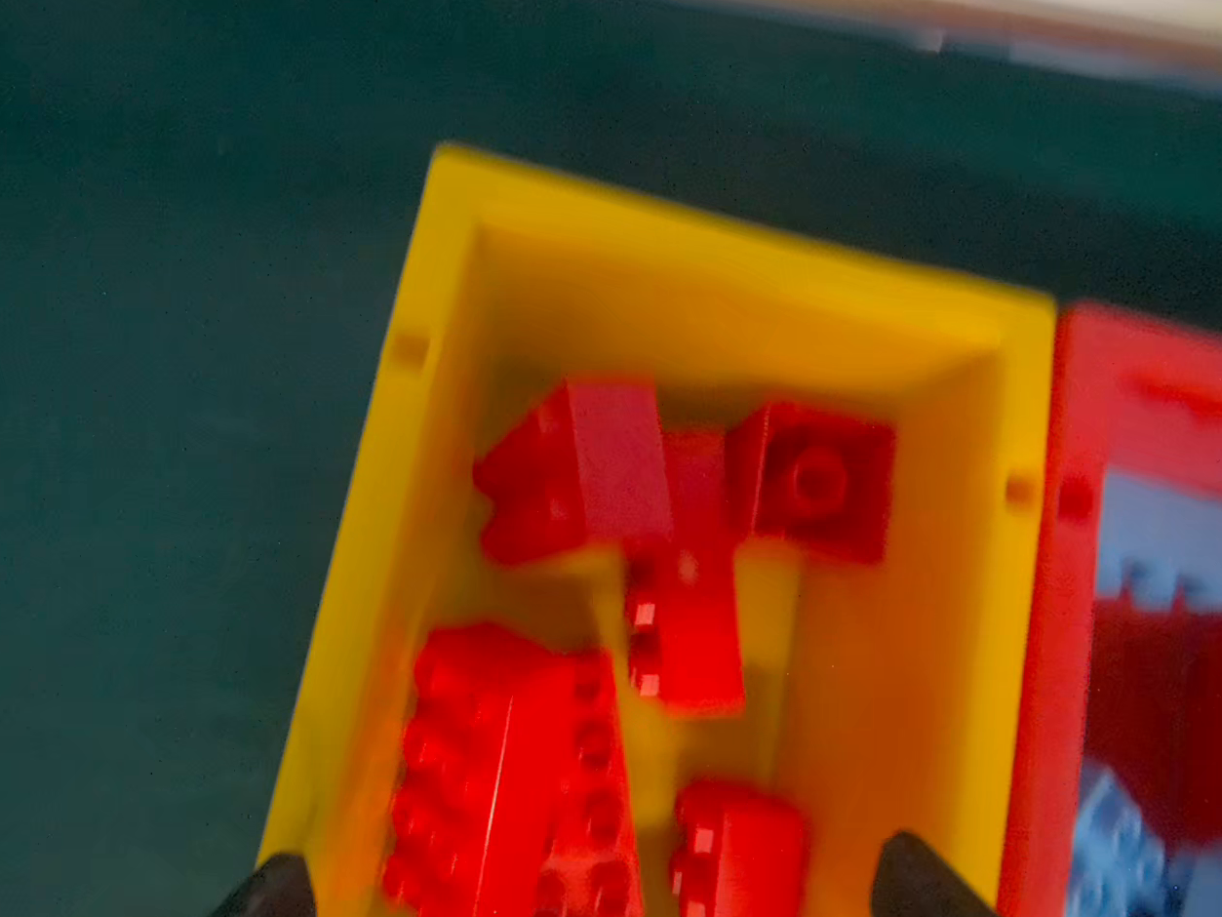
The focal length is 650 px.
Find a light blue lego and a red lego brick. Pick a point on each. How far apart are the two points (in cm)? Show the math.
Light blue lego: at (1180, 543), depth ≈ 16.6 cm
Red lego brick: at (738, 864), depth ≈ 15.4 cm
Gap in the image plane ≈ 13.4 cm
Depth gap = 16.6 − 15.4 = 1.2 cm
Distance = √(gap in the image plane² + depth gap²) = √(13.4² + 1.2²) = 13.5 cm
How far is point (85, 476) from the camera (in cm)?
18.3
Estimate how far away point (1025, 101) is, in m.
0.215
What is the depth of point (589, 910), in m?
0.145
